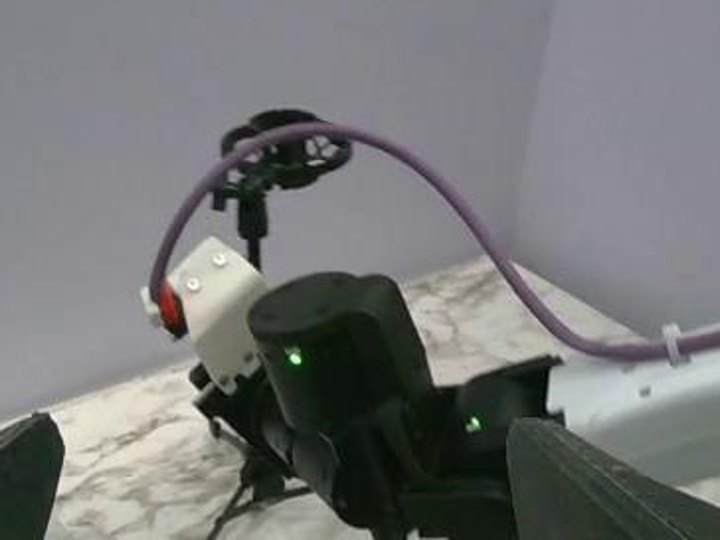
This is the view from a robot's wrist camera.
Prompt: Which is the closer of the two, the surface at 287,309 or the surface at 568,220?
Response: The surface at 287,309.

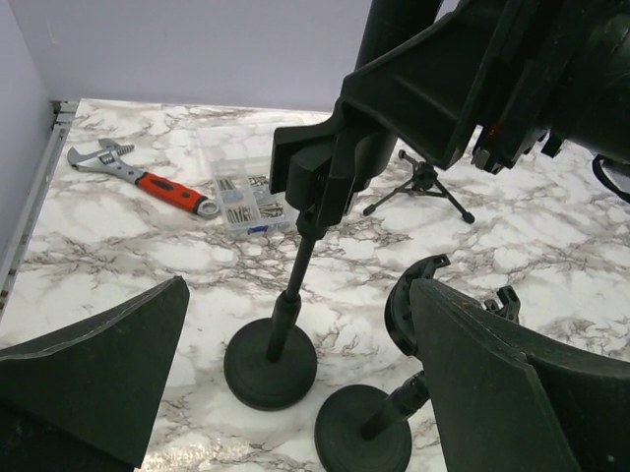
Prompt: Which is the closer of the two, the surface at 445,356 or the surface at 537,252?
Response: The surface at 445,356.

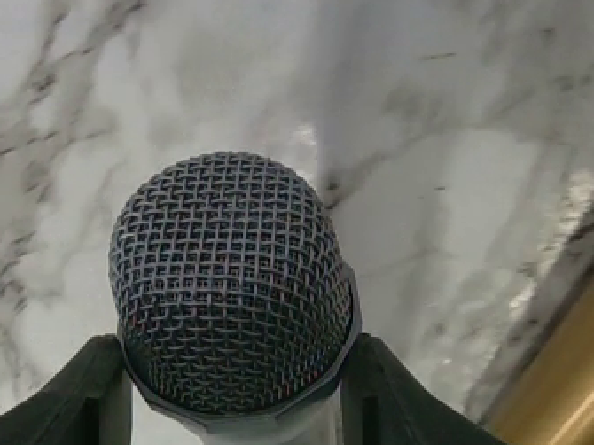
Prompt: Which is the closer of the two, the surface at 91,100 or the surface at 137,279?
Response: The surface at 137,279.

